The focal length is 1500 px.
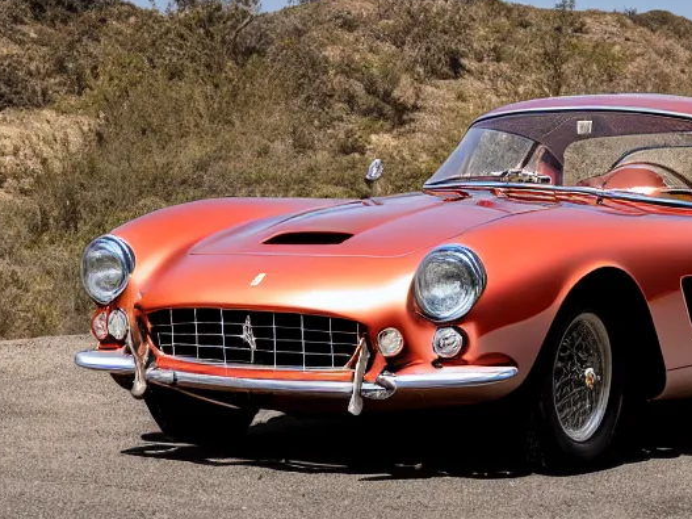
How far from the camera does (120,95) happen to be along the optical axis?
2174 centimetres

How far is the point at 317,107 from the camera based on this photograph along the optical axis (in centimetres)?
2332

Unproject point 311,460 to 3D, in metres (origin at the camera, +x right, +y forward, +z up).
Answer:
(-0.13, 5.87, -0.78)

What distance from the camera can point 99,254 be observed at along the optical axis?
6031 millimetres

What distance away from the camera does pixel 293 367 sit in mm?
5330

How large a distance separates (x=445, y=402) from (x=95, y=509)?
4.29 feet

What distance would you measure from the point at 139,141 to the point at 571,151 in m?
13.0

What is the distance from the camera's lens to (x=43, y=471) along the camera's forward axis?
5.38m

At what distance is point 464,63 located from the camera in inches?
1146

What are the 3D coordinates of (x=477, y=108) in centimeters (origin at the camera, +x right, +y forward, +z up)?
(212, 2416, 244)

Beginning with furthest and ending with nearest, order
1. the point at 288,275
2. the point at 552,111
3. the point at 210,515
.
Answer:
the point at 552,111, the point at 288,275, the point at 210,515

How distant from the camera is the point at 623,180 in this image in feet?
22.2

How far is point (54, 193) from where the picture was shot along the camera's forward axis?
56.6 feet

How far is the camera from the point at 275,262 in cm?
556

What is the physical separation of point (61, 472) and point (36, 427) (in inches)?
49.2

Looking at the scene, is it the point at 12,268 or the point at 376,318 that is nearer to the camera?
the point at 376,318

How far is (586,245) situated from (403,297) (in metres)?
0.76

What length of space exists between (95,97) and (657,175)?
643 inches

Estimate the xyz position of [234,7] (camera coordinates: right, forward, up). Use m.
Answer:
(-1.86, 25.03, 4.21)

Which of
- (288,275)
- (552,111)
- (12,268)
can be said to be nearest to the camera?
(288,275)

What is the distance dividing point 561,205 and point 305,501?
192 cm

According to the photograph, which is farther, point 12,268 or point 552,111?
point 12,268

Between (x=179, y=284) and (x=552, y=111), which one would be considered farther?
(x=552, y=111)
